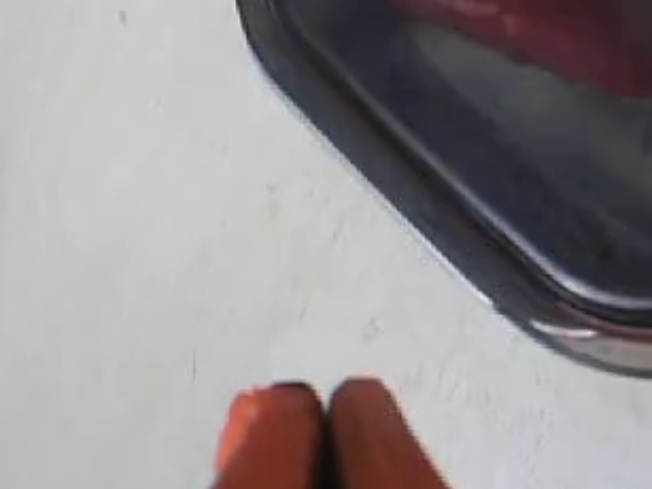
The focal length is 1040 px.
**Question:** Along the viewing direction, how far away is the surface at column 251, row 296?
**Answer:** 35.6 centimeters

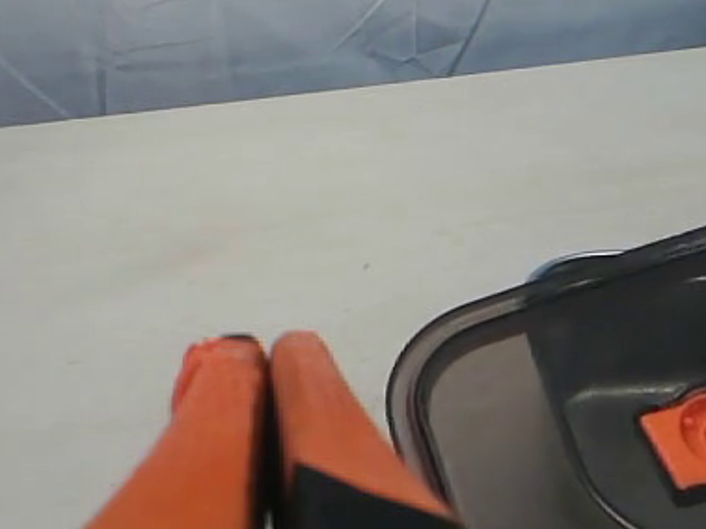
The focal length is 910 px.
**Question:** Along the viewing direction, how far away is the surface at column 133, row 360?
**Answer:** 43.5 centimeters

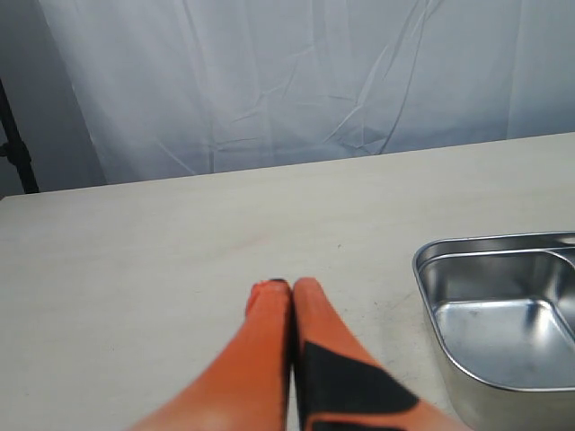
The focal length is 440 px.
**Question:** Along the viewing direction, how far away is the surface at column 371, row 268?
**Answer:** 44.2 centimeters

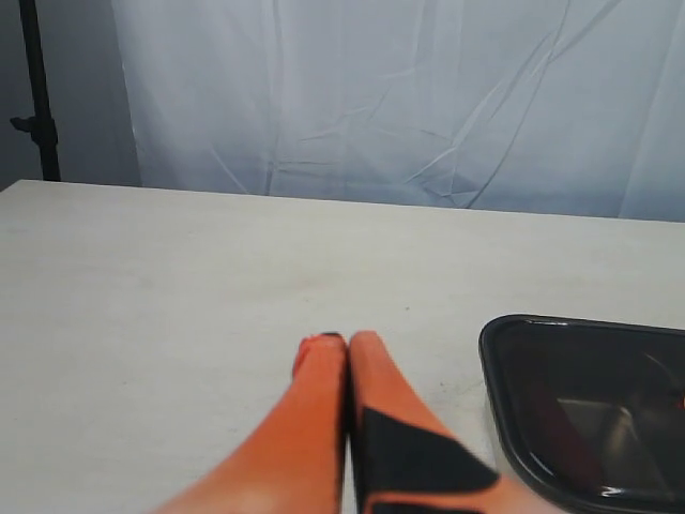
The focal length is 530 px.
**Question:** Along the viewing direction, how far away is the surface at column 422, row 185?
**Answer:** 73.7 centimeters

